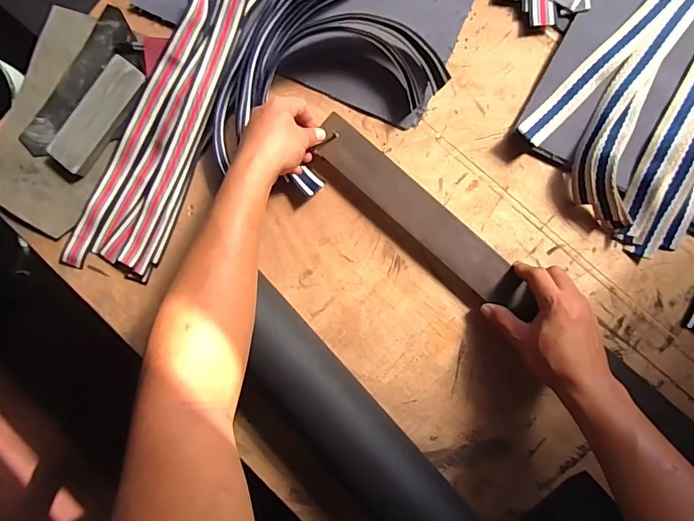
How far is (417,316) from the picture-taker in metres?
0.512

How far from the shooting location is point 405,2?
506 mm

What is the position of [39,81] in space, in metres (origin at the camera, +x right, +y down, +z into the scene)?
(-0.392, -0.227, 0.565)

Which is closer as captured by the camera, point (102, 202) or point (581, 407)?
point (581, 407)

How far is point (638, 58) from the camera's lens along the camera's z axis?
1.537ft

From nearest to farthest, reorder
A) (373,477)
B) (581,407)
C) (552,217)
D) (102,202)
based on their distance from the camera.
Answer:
(581,407), (373,477), (552,217), (102,202)

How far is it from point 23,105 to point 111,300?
0.905 ft

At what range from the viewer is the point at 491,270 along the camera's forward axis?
48.0 centimetres

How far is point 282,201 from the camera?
0.534 m

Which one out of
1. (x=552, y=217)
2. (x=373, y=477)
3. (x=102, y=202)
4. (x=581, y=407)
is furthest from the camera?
(x=102, y=202)

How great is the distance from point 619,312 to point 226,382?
1.355 ft

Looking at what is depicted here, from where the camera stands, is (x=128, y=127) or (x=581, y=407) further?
(x=128, y=127)

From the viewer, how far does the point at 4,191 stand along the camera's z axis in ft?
1.853

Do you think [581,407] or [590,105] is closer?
[581,407]

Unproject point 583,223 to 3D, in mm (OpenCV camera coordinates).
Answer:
(261, -41, 490)

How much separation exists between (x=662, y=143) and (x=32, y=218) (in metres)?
0.741

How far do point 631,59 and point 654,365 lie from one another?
1.071ft

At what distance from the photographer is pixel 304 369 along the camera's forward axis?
44.7 centimetres

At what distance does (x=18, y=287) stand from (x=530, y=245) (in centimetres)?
189.4

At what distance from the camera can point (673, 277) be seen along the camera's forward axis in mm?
473

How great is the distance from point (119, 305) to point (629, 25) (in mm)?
668

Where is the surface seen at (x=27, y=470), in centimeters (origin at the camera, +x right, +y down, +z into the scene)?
(-103.2, 67.5, 143.2)

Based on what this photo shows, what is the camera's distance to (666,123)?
0.465 metres
